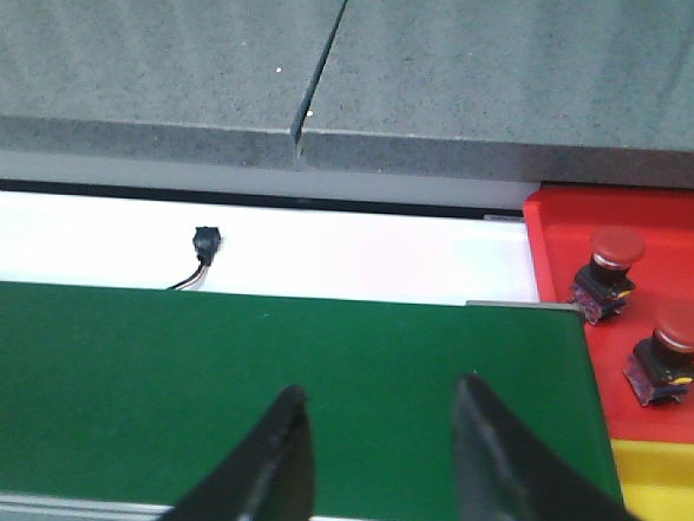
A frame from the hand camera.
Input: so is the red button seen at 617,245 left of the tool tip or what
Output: no
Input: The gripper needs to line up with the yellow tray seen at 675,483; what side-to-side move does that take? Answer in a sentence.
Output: My estimate is 188 millimetres to the right.
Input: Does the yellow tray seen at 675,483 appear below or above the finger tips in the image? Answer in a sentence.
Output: In the image, the yellow tray seen at 675,483 is below the finger tips.
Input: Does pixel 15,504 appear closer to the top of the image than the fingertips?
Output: No.
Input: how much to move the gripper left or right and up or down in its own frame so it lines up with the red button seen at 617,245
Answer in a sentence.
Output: It's 172 millimetres to the right and 64 millimetres down.
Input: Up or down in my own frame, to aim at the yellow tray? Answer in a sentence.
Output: Go down.
